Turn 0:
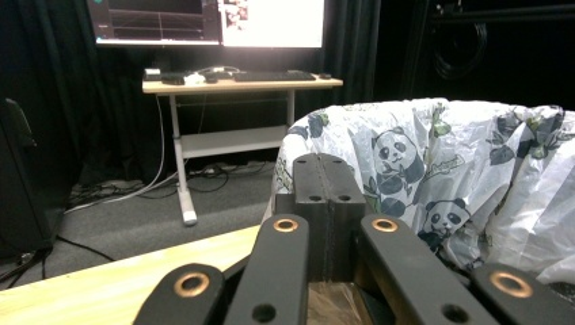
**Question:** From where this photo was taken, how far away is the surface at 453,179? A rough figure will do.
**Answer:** 24 cm from the camera.

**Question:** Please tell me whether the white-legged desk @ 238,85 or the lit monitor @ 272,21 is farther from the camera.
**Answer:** The lit monitor is further away.

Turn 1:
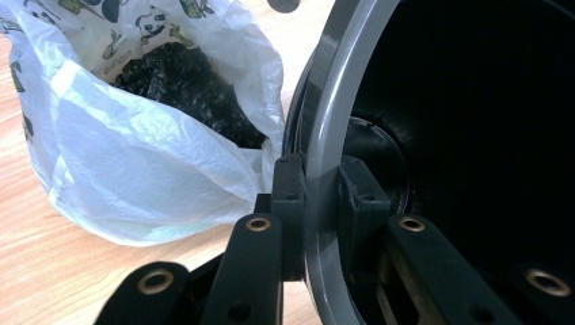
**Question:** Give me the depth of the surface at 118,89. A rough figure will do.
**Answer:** That's 18 cm.

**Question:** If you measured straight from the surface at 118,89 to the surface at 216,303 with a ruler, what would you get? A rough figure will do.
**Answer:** Estimated: 17 cm.

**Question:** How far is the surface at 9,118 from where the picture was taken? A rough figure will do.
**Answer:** The depth is 35 cm.

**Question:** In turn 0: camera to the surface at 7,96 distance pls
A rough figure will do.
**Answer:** Looks like 109 cm.

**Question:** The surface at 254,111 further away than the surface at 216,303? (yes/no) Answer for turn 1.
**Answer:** Yes.

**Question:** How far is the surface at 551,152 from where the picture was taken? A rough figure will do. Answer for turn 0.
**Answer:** That's 22 cm.

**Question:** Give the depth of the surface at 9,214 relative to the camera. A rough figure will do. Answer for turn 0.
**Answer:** Looks like 117 cm.

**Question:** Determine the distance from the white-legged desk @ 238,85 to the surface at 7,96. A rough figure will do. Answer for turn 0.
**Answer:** I'd say 87 cm.

